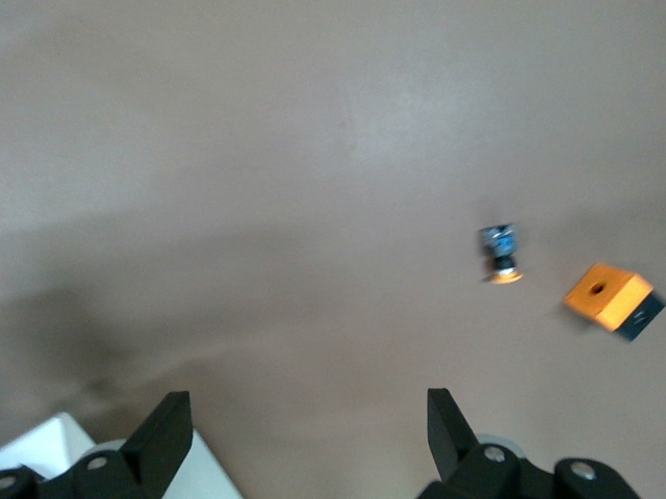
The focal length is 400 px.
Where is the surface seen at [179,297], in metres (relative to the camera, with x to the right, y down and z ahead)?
(-0.218, 0.065, 0.560)

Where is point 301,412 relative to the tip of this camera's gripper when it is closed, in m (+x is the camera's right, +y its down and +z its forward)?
(-0.041, 0.182, 0.439)

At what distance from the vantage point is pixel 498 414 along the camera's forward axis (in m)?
0.628

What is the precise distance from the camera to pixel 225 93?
1.689 ft

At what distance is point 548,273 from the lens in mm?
587

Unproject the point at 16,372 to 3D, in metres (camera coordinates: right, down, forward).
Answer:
(-0.452, 0.172, 0.564)

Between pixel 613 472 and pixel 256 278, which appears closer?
pixel 613 472

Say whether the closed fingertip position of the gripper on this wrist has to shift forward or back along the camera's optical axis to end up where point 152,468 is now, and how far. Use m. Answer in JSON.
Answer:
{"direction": "back", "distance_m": 0.046}

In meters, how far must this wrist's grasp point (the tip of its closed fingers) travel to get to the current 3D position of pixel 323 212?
0.404

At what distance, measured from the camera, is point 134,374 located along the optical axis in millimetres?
575

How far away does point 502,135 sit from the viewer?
54.6cm

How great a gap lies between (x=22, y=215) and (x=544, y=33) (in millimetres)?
730

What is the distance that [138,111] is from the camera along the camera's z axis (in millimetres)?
513

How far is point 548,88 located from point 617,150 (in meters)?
0.135

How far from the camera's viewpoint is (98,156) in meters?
0.519

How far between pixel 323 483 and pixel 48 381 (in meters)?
0.434

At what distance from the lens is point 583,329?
608 millimetres

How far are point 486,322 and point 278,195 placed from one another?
35.5cm

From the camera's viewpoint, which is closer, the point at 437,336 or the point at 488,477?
the point at 488,477

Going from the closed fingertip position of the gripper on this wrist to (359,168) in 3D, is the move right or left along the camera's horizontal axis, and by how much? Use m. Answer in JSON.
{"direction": "right", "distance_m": 0.043}

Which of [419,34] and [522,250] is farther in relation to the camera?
[522,250]

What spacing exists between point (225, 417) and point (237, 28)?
21.16 inches

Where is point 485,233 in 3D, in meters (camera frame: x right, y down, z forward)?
(0.211, -0.025, 0.567)

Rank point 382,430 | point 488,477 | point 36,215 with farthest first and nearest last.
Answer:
point 382,430 > point 36,215 > point 488,477

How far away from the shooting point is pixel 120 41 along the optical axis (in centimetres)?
49.6

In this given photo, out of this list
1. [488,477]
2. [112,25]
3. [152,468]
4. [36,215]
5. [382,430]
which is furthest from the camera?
[382,430]

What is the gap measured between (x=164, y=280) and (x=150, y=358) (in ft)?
0.388
